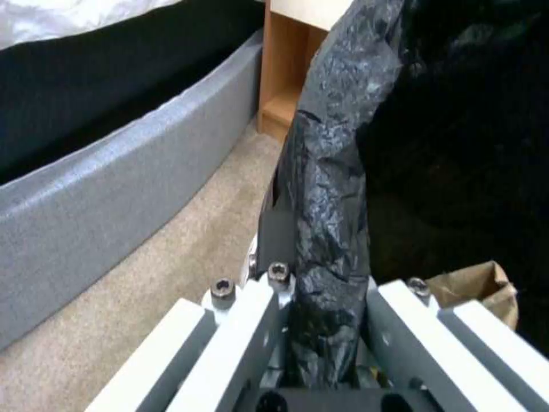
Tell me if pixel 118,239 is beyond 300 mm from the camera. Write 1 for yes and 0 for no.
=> 1
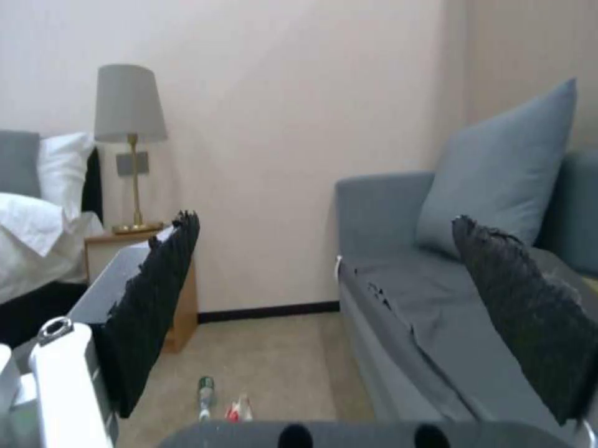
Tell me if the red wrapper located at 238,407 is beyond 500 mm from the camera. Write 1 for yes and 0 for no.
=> 1
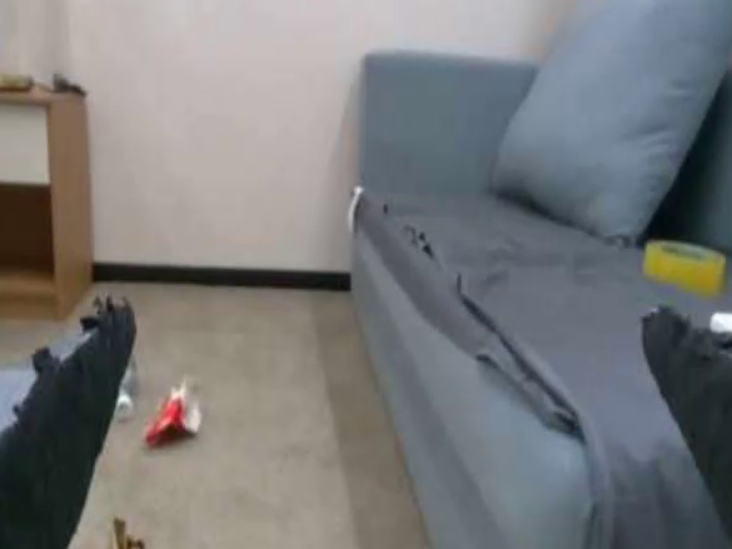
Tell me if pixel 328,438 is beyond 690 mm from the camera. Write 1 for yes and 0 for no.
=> 1
